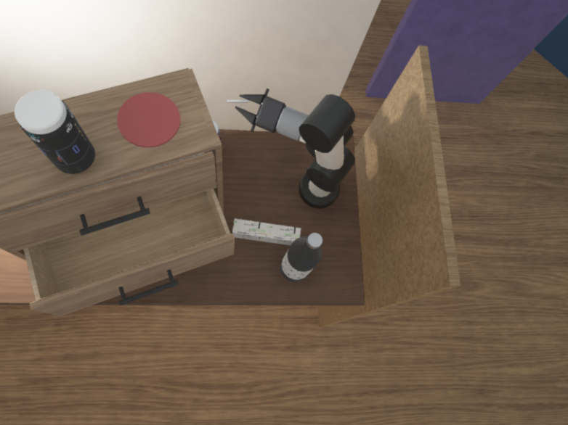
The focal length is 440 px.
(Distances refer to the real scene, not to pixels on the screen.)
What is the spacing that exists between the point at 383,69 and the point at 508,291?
1229mm

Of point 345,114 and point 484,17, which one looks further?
point 484,17

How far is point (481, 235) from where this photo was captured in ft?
7.15

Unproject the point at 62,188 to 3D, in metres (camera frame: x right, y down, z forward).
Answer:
(-0.343, -0.038, 0.677)

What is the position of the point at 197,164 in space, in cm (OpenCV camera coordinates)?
(-14.6, -8.1, 74.4)

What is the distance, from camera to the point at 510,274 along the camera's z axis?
213.3cm

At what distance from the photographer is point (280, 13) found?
3.878ft

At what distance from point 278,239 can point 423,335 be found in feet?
3.81

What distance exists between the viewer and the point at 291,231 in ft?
3.81

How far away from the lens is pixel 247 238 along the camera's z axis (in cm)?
118.4

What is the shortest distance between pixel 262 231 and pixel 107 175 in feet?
1.71

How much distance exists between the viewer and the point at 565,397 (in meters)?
1.98

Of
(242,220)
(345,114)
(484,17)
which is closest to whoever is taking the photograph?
(345,114)

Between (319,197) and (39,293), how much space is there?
0.71 meters

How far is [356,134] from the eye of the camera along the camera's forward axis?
227.3 centimetres

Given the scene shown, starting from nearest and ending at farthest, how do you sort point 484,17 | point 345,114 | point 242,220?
point 345,114
point 242,220
point 484,17

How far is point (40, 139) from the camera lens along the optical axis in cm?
57.1

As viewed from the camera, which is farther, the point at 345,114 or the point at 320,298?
the point at 320,298

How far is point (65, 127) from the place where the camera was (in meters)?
0.58

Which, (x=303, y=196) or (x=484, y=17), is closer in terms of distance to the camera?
(x=303, y=196)

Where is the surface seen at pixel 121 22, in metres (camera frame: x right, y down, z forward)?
(-0.448, -0.526, 1.206)

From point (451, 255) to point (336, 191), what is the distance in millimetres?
465

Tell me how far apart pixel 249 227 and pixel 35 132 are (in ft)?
2.13
